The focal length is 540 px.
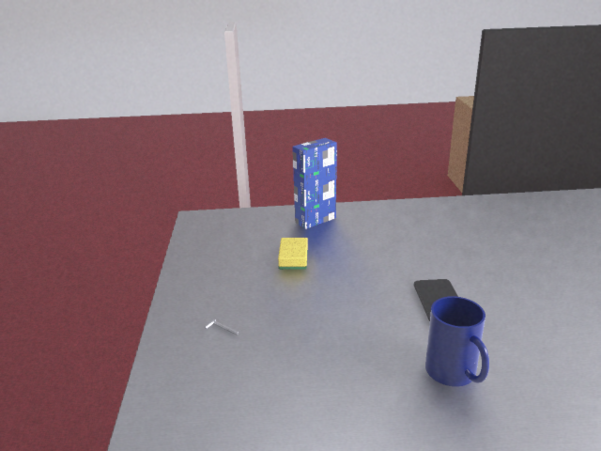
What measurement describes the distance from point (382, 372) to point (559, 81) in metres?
1.576

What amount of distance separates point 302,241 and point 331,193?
0.164 meters

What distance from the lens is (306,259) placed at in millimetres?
1064

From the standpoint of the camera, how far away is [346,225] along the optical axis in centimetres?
122.6

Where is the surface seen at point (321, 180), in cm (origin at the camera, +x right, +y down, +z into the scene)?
(4.7, -9.9, 118.8)

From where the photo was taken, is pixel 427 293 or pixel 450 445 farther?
pixel 427 293

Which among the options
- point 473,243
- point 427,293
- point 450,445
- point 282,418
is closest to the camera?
point 450,445

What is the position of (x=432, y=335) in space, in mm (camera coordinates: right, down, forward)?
(187, 157, 763)

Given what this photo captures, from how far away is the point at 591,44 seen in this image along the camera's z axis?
188.1cm

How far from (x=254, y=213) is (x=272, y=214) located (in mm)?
44

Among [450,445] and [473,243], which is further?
[473,243]

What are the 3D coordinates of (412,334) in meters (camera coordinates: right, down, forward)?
(0.184, 0.177, 0.878)

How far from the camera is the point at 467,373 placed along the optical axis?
0.757m

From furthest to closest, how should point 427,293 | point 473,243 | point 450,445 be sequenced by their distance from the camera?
point 473,243 → point 427,293 → point 450,445

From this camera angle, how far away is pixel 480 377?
727 millimetres

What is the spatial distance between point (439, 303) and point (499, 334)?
0.532 ft

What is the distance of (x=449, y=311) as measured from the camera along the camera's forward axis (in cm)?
79.8

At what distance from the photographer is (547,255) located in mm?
1086

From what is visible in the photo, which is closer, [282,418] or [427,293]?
[282,418]

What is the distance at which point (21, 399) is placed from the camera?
1.948m

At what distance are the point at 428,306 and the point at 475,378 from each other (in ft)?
0.666

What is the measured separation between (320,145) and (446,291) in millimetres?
412

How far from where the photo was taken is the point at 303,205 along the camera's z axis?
1189 mm
